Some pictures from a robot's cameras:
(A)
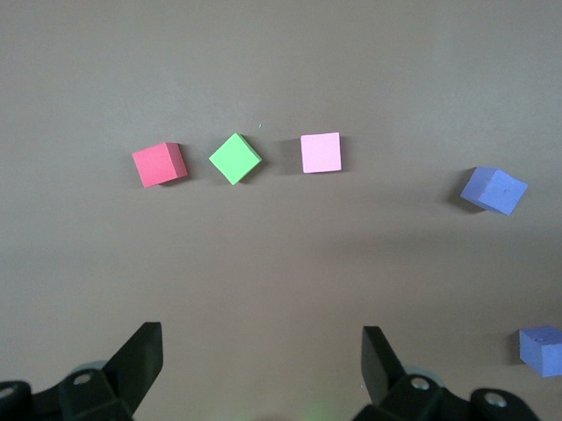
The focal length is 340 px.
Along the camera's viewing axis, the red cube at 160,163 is 55.8 cm out.
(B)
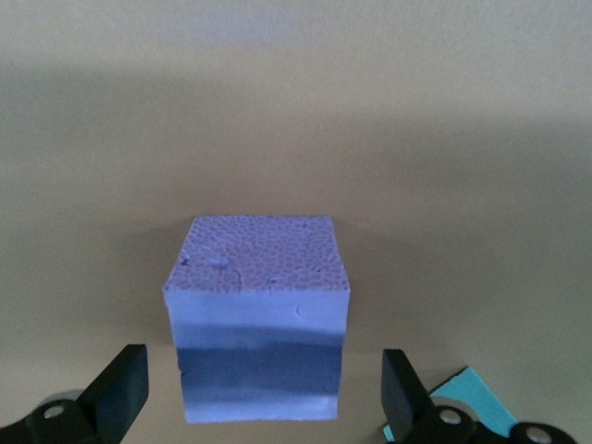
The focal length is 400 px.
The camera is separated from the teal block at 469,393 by 22.5 cm.
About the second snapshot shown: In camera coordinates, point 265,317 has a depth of 13.1 cm.
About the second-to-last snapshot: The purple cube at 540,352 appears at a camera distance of 59.8 cm.
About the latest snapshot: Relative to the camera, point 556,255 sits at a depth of 19.5 cm.
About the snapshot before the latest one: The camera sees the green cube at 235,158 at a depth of 55.7 cm.
